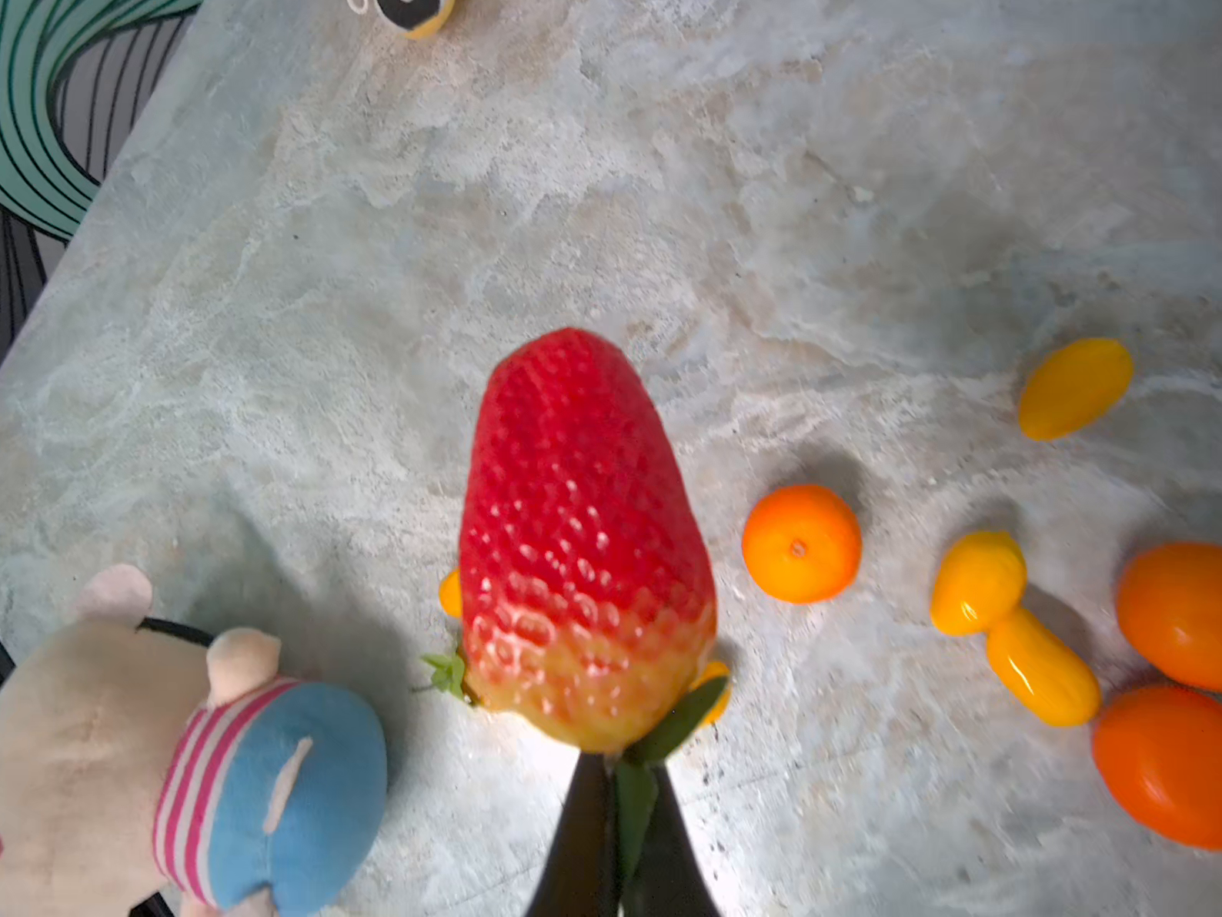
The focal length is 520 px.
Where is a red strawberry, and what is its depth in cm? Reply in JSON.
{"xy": [585, 537], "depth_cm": 7.2}
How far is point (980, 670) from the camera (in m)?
0.20
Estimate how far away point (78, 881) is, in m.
0.20
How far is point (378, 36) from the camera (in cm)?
28.4
